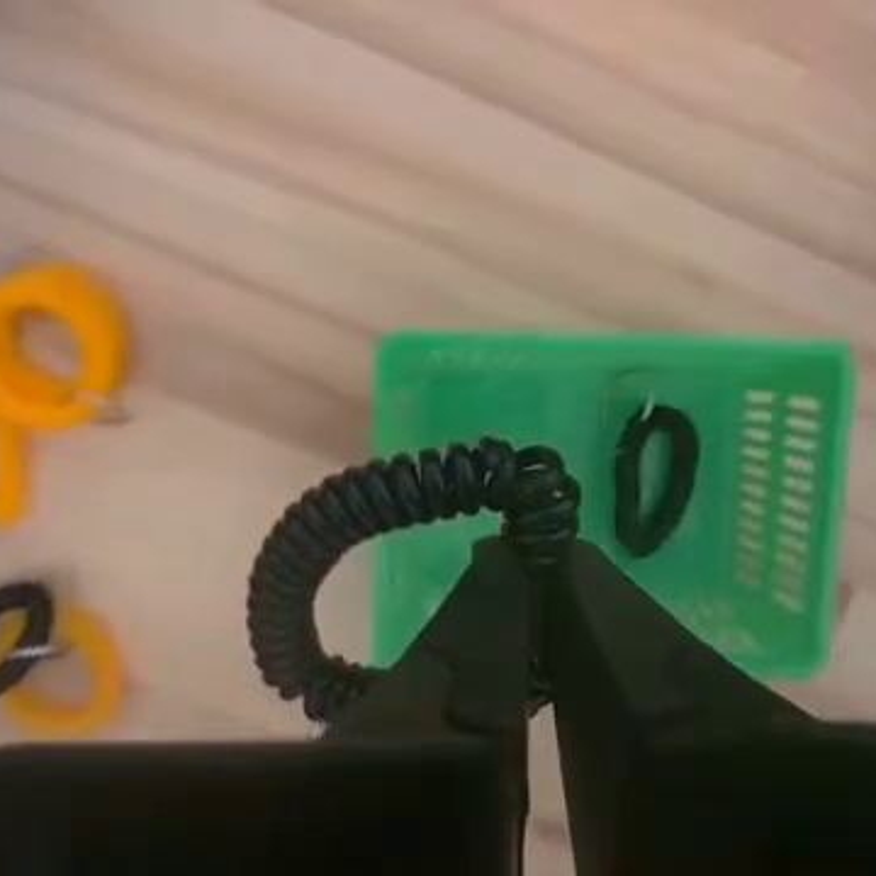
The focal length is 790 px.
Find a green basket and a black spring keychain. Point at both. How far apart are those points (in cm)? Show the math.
Green basket: pixel (548, 390), depth ≈ 30.3 cm
Black spring keychain: pixel (646, 531), depth ≈ 30.2 cm
Difference in the image plane ≈ 6.6 cm
Depth difference = 30.3 − 30.2 = 0.1 cm
Total distance = √(difference in the image plane² + depth difference²) = √(6.6² + 0.1²) = 6.6 cm
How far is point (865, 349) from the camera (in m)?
0.31
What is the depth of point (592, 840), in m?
0.07
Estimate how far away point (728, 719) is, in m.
0.06
